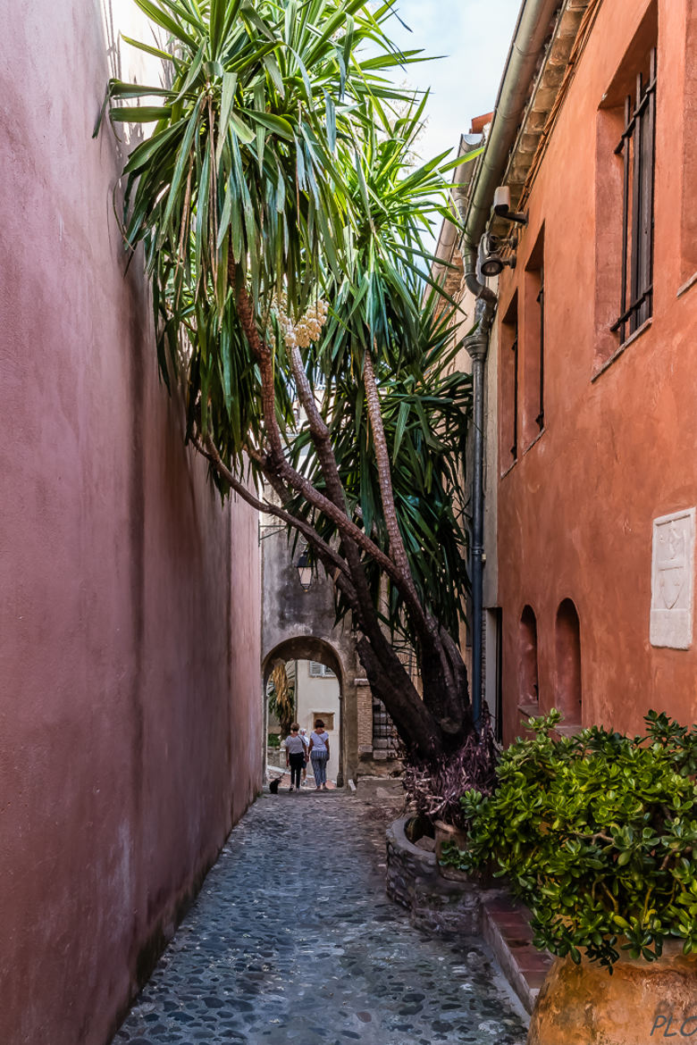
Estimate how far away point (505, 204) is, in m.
6.625
